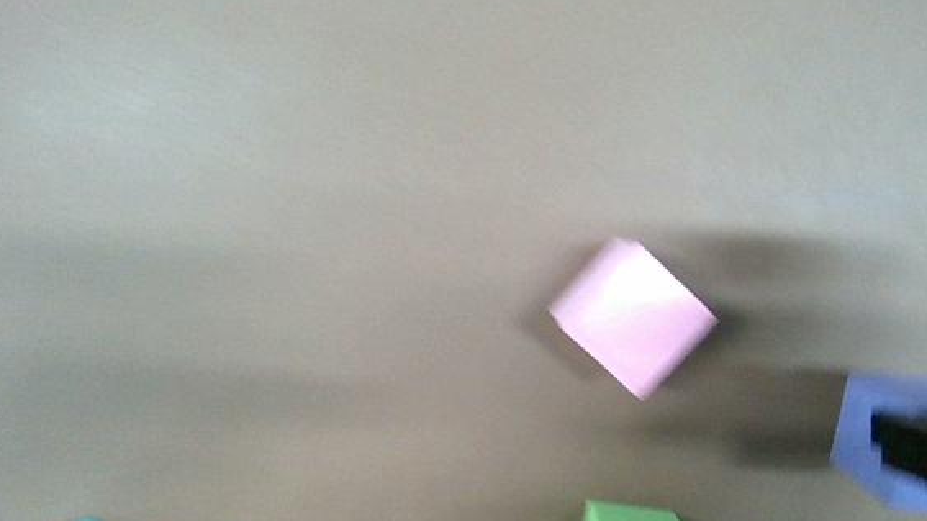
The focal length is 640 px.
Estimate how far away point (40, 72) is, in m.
0.378
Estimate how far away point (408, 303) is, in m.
0.408
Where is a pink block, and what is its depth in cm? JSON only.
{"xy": [626, 310], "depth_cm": 35.1}
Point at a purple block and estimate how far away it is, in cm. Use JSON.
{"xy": [891, 490], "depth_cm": 37.0}
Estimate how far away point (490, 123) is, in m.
0.388
